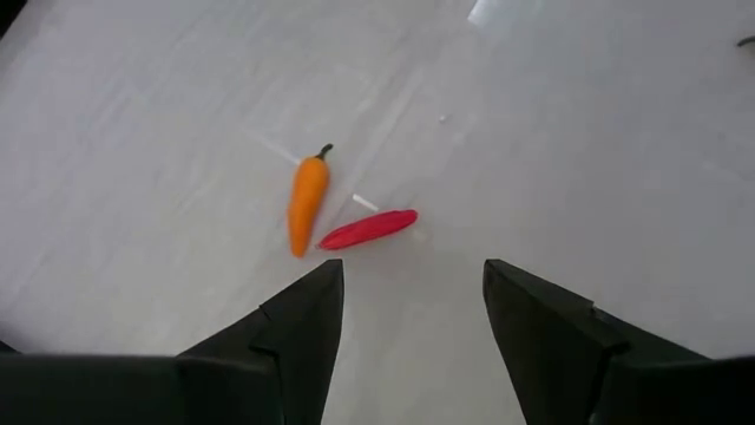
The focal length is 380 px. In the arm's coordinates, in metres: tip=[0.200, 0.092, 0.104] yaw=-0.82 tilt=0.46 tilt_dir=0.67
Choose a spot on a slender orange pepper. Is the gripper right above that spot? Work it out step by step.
Slender orange pepper: pixel (313, 172)
Going straight down, the gripper lands at: (392, 270)
Gap right in the picture: about -0.044 m
Gap up in the picture: about 0.053 m
Picture right, in the arm's axes = (cos(yaw), sin(yaw)) = (cos(-0.82), sin(-0.82)) = (0.682, -0.731)
Picture up, in the arm's axes = (-sin(yaw), cos(yaw)) = (0.731, 0.682)
Move = gap right * picture right + gap up * picture up = -0.044 * (0.682, -0.731) + 0.053 * (0.731, 0.682) = (0.009, 0.068) m
New position = tip + move = (0.200, 0.092) + (0.009, 0.068) = (0.209, 0.160) m
Distance to move = sqrt(0.009^2 + 0.068^2) = 0.069 m
Lined up (within 0.02 m)? 0.069 >= 0.02, so no
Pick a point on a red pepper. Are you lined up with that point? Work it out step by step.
Red pepper: pixel (383, 223)
Going straight down, the gripper lands at: (392, 270)
Gap right in the picture: about -0.004 m
Gap up in the picture: about 0.026 m
Picture right, in the arm's axes = (cos(yaw), sin(yaw)) = (cos(-0.82), sin(-0.82)) = (0.682, -0.731)
Picture up, in the arm's axes = (-sin(yaw), cos(yaw)) = (0.731, 0.682)
Move = gap right * picture right + gap up * picture up = -0.004 * (0.682, -0.731) + 0.026 * (0.731, 0.682) = (0.016, 0.021) m
New position = tip + move = (0.200, 0.092) + (0.016, 0.021) = (0.216, 0.113) m
Distance to move = sqrt(0.016^2 + 0.021^2) = 0.026 m
Lined up (within 0.02 m)? 0.026 >= 0.02, so no
